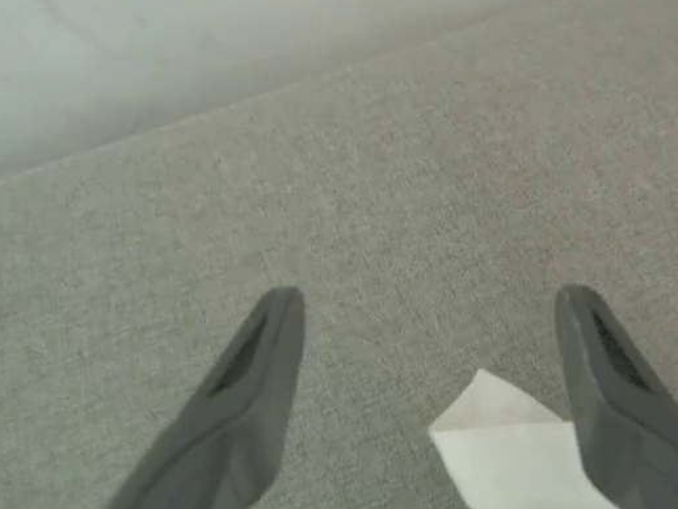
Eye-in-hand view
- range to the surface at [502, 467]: 181 millimeters
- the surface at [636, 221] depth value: 214 millimeters
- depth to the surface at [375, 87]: 270 millimeters
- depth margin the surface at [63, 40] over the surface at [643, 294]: 144 millimeters
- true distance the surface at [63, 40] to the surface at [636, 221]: 290 millimeters
